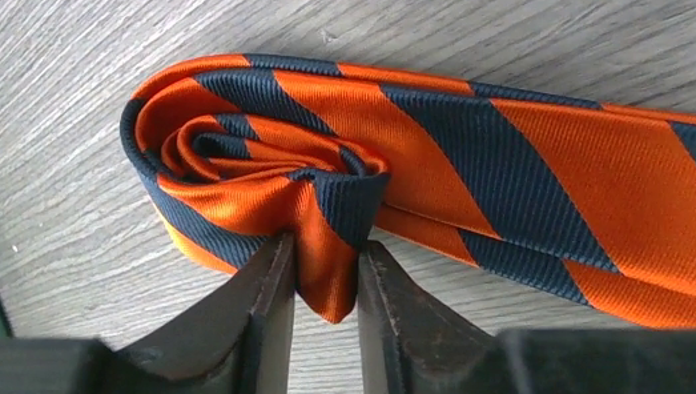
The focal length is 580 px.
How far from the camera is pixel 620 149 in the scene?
0.112 meters

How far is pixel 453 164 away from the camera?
0.131 m

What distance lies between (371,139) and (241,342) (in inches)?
2.79

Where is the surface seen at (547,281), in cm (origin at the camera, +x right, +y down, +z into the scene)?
(4.5, 1.9, 13.1)

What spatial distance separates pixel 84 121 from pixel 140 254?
5.7cm

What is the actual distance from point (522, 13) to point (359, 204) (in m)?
0.054

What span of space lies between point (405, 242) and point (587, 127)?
0.059 meters

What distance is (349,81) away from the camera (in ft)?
0.447

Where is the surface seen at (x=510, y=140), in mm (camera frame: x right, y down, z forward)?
(34, -12, 122)

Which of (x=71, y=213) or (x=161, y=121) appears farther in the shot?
(x=71, y=213)

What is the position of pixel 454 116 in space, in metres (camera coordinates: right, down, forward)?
(0.023, -0.018, 0.126)

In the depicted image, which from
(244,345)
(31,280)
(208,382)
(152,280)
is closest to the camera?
(208,382)

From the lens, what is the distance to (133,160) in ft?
0.480

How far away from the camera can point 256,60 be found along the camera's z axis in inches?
5.80

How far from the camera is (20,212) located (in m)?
0.272

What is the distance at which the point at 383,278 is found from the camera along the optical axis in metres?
0.111

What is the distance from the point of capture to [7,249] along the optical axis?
29.2 centimetres

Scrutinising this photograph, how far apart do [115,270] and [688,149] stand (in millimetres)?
213

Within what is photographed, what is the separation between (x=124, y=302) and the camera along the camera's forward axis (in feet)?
0.799

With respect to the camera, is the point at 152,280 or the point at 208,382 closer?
the point at 208,382

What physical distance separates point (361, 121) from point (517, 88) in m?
0.036

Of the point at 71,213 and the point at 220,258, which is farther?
the point at 71,213

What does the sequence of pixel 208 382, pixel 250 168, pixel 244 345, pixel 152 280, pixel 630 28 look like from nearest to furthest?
pixel 208 382 < pixel 244 345 < pixel 630 28 < pixel 250 168 < pixel 152 280
